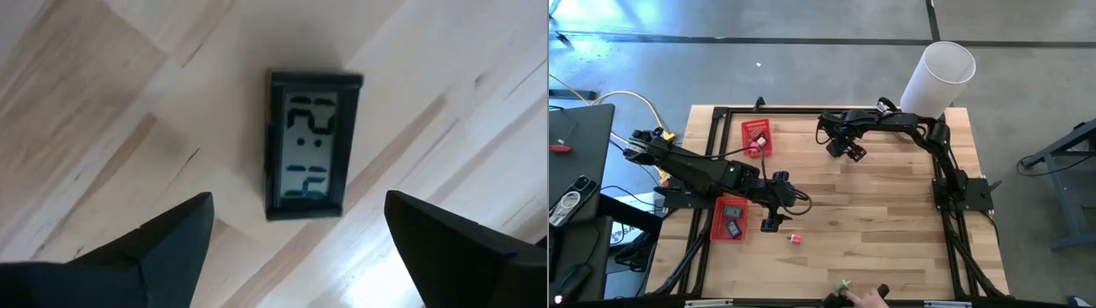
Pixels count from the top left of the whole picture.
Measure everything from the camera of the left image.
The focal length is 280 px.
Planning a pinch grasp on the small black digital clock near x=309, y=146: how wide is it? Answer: 3.4 centimeters
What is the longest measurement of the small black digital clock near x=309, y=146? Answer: 5.9 centimeters
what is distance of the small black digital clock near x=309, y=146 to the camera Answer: 11.0 centimeters
